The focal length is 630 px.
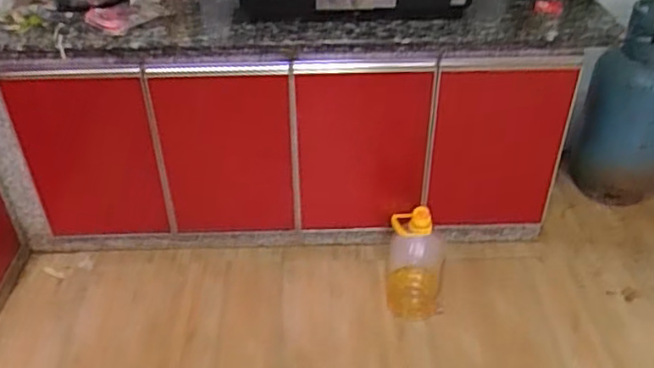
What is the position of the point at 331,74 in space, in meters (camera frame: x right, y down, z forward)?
(0.012, -0.287, 1.647)

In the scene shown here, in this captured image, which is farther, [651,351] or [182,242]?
[182,242]

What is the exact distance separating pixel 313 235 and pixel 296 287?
0.757 feet

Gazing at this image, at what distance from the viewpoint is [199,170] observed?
194.2 centimetres

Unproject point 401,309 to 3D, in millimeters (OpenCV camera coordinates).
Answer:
(211, 351, 1768)

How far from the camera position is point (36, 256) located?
1.952 m

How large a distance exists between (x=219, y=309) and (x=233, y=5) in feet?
2.755

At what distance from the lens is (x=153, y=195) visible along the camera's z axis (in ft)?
6.234

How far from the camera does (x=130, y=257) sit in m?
1.962

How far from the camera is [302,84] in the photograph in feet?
5.471

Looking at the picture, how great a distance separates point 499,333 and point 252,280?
0.714 meters

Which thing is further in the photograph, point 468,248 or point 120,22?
point 468,248

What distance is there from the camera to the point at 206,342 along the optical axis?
5.660 feet

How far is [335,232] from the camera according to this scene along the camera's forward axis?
1.966 metres

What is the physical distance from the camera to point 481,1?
1528 millimetres

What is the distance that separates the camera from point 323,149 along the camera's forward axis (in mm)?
1880

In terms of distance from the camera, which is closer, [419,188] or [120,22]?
[120,22]

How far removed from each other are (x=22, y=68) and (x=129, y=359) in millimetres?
813

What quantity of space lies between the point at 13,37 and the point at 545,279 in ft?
5.212

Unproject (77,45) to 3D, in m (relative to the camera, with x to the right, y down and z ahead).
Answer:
(-0.616, -0.342, 1.551)

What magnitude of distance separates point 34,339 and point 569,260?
5.106 feet
